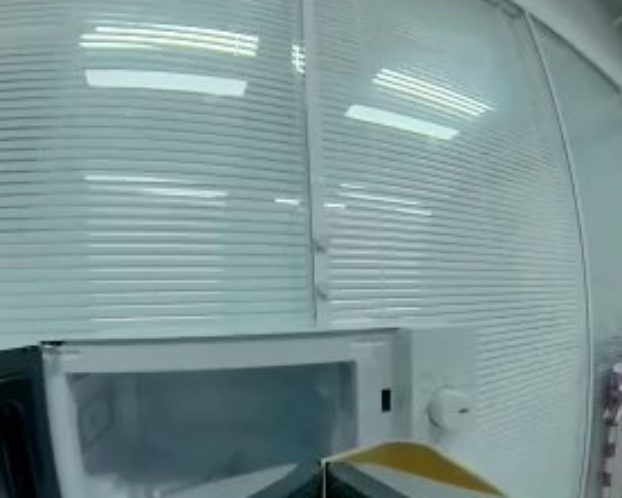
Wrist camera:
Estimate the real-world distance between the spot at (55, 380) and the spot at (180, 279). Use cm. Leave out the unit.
35.0
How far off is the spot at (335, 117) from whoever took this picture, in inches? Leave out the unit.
30.3
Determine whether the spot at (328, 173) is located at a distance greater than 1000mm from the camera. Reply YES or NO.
NO
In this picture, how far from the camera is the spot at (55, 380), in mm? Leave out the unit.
248
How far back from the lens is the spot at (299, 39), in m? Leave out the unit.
0.787
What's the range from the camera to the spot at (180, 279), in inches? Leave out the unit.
23.3
